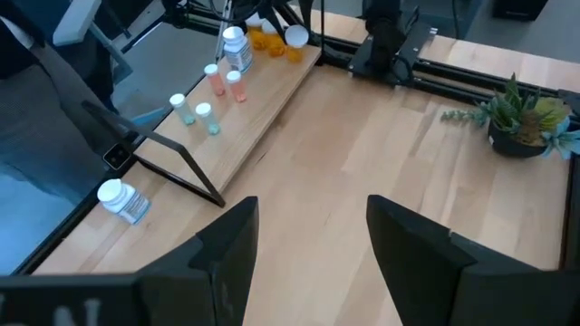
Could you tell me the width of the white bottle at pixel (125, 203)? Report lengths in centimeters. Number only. 4.8
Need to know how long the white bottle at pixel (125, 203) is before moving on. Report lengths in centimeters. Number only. 8.8
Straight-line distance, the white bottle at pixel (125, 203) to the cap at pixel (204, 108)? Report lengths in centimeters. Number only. 20.2
